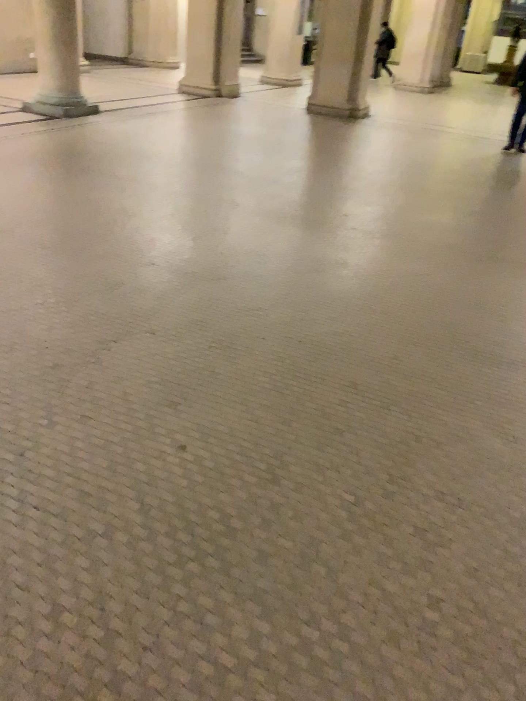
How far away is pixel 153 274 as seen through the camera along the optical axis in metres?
3.33

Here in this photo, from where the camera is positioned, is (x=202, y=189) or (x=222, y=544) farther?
(x=202, y=189)

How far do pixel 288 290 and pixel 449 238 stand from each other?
5.86 feet

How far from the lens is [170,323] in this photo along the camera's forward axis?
2.83 metres

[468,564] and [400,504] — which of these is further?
[400,504]

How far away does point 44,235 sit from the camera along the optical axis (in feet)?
12.2

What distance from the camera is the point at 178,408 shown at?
7.32ft

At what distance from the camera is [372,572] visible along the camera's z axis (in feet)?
5.39

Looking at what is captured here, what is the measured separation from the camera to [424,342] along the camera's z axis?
2895 millimetres

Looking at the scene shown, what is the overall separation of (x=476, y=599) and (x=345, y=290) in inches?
81.4

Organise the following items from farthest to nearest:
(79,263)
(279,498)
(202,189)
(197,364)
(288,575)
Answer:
(202,189) > (79,263) > (197,364) > (279,498) > (288,575)

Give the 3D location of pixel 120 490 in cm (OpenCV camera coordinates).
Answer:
(-44, 46, 183)

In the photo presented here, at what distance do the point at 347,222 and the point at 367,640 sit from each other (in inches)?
141

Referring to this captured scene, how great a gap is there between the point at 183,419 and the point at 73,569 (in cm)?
73

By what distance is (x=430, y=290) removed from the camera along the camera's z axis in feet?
11.5

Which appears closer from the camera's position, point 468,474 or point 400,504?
point 400,504

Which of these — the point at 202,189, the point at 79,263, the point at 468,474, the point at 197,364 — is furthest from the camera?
the point at 202,189

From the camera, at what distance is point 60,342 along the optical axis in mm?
2588

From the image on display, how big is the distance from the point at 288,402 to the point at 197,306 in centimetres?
91

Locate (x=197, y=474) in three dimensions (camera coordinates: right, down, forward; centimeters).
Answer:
(-21, 43, 192)

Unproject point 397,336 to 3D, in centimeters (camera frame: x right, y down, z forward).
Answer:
(68, -3, 292)

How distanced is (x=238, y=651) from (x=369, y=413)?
1141 mm

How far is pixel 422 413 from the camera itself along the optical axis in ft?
7.71
